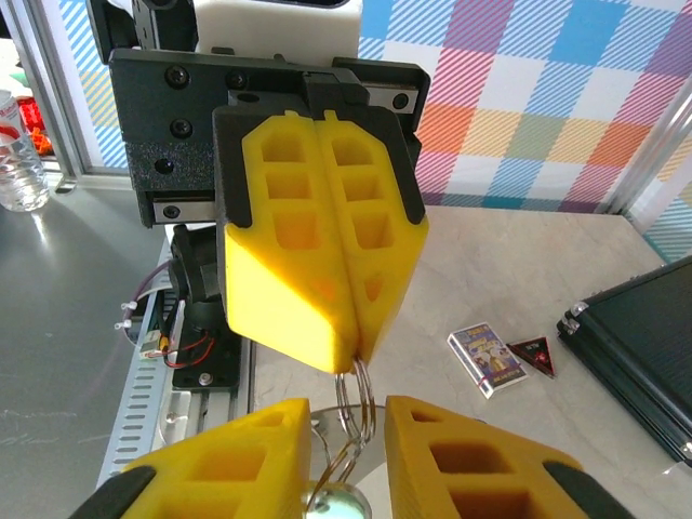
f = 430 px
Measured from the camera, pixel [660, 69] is 69.3 cm away.
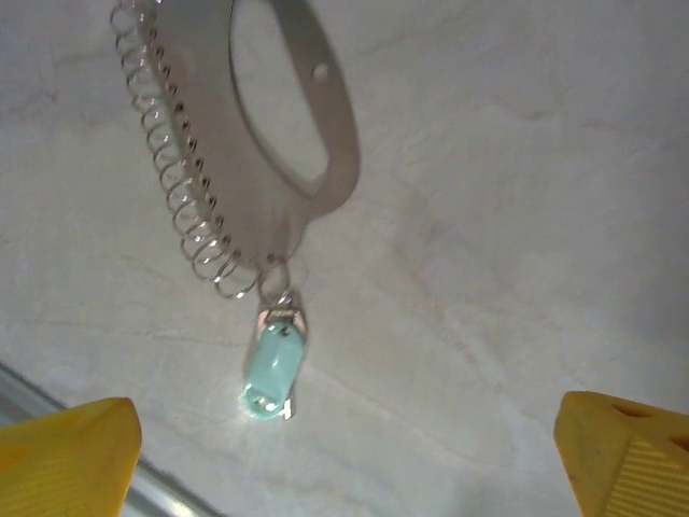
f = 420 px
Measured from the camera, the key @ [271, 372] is 20.4 cm away.
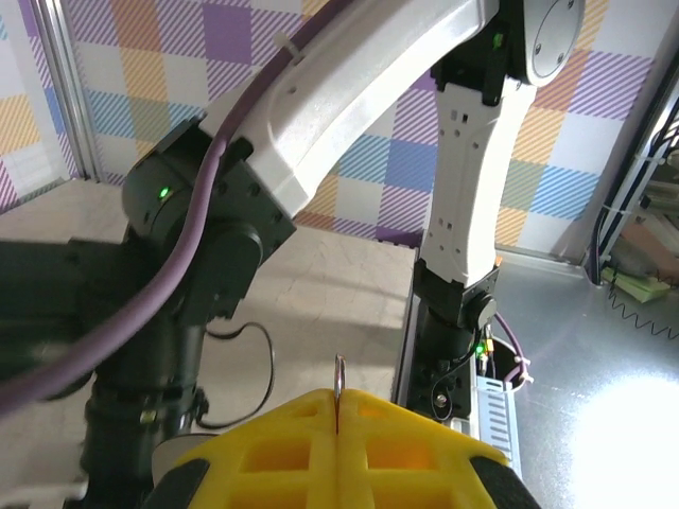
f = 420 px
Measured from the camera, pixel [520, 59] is 26.3 cm away.
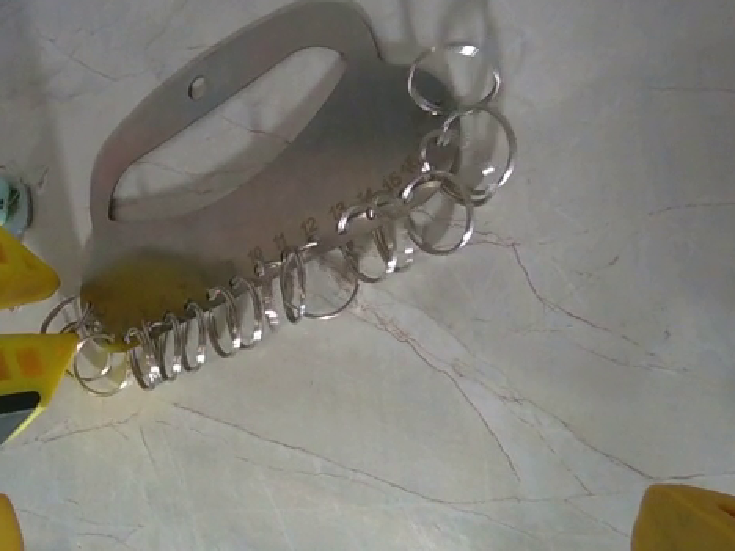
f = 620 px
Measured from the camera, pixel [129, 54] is 22.6 cm away.
